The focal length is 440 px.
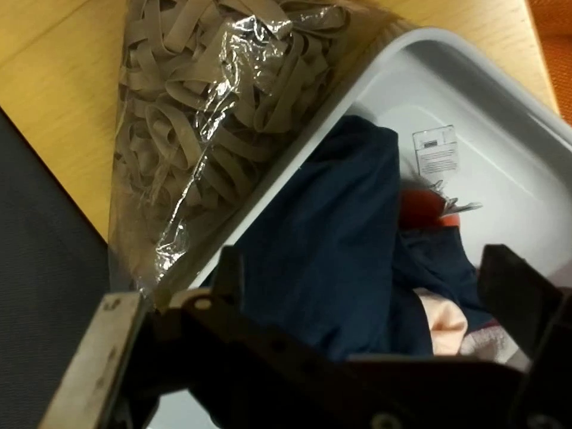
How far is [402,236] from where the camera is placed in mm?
341

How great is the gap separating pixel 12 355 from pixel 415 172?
1.385ft

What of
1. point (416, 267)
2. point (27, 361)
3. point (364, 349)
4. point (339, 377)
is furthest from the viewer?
point (27, 361)

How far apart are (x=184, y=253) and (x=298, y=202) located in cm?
8.9

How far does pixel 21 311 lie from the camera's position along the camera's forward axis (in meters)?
0.444

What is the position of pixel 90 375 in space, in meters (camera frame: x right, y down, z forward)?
(-0.039, 0.033, 0.088)

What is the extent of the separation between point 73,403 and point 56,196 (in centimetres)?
45.2

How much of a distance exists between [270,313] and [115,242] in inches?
5.22

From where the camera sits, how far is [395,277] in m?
0.346

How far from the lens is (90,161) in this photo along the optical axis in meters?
0.455

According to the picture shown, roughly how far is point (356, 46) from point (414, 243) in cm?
15.8

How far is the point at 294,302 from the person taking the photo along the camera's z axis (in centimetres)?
28.3

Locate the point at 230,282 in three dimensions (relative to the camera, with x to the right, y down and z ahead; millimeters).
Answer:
(-16, 20, 129)

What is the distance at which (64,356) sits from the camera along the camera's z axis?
0.464 meters

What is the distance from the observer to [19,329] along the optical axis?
1.438 feet

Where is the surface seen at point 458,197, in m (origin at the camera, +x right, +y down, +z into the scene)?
(0.155, -0.015, 0.392)

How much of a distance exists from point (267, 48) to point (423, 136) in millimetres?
154

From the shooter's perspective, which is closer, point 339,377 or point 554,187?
point 339,377

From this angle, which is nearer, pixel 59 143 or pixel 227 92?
pixel 227 92

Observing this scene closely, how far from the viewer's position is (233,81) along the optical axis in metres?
0.309

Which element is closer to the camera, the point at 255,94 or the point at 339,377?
the point at 339,377

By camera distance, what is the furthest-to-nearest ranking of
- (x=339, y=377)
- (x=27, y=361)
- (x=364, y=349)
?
1. (x=27, y=361)
2. (x=364, y=349)
3. (x=339, y=377)

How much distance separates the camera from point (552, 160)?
361mm
